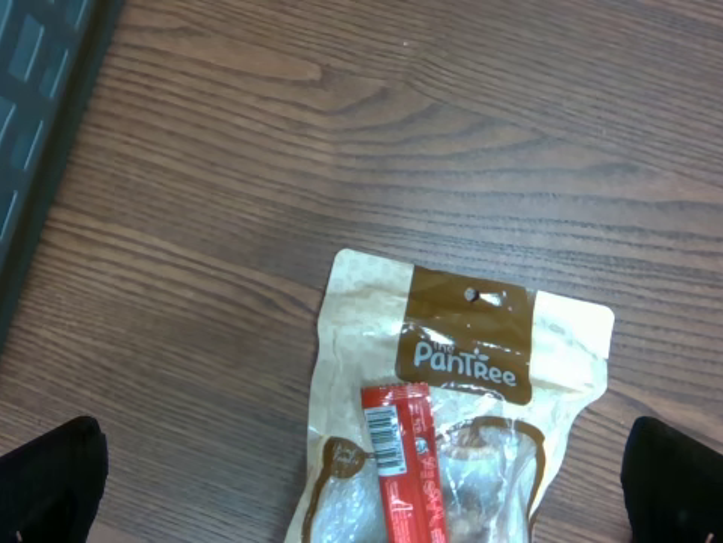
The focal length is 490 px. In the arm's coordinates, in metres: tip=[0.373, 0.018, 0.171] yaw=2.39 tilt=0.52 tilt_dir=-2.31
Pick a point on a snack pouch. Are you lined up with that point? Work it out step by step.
Snack pouch: at (503, 346)
Spot straight below the gripper: (357, 358)
Error right in the image ≈ 0.077 m
Error up in the image ≈ 0.007 m
Image right, in the arm's axes = (cos(yaw), sin(yaw)) = (cos(2.39), sin(2.39)) = (-0.731, 0.683)
Image up, in the arm's axes = (-sin(yaw), cos(yaw)) = (-0.683, -0.731)
Move = error right · image right + error up · image up = 0.077 · (-0.731, 0.683) + 0.007 · (-0.683, -0.731) = (-0.061, 0.047) m
Target = tip + move = (0.373, 0.018) + (-0.061, 0.047) = (0.312, 0.065) m
Distance to move = √((-0.061)² + 0.047²) = 0.077 m
Lined up (within 0.02 m)? 0.077 ≥ 0.02, so no
